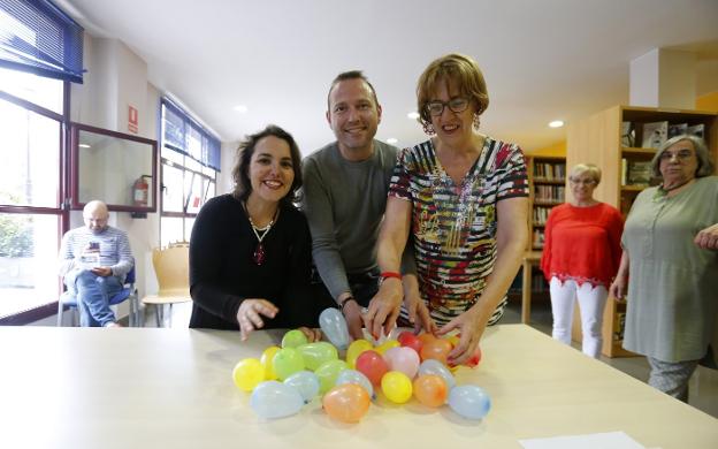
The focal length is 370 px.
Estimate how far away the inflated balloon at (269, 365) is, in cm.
90.2
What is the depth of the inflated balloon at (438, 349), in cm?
92.6
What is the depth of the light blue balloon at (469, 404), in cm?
75.6
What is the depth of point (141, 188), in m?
4.12
